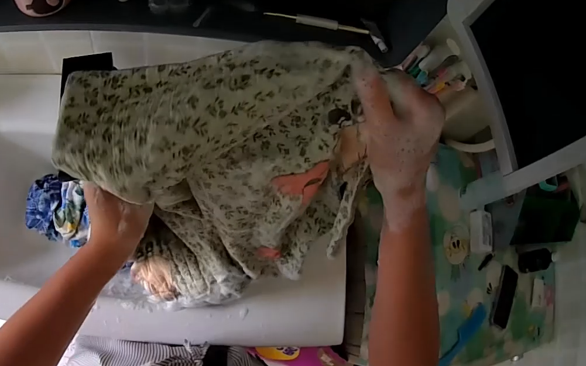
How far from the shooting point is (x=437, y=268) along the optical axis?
76.1cm

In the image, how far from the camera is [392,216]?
0.30 m

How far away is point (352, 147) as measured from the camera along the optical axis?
0.30 metres

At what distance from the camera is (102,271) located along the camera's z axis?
0.28 metres

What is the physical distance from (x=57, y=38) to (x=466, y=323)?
1036 mm

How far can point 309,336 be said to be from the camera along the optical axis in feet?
1.95

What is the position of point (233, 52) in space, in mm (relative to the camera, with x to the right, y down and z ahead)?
(-39, -93, 241)

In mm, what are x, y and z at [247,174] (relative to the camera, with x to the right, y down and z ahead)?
(-41, -7, 321)

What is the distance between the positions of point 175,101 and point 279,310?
46.4cm

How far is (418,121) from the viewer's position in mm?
251

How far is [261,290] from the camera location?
58.8cm

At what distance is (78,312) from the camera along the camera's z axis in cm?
27.0

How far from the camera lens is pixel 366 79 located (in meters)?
0.24

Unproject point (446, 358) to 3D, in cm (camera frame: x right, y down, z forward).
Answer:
(38.3, 39.2, 71.1)

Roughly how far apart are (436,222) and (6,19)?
34.92 inches
